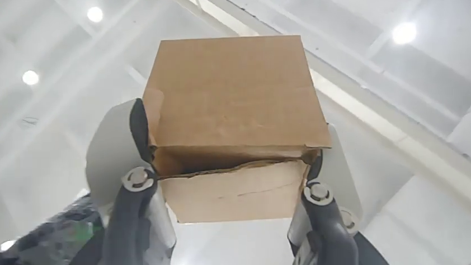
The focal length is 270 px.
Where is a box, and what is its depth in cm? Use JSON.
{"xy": [239, 128], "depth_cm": 10.9}
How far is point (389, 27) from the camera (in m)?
4.967
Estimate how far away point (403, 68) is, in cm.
491.5
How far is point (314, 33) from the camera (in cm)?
543.4
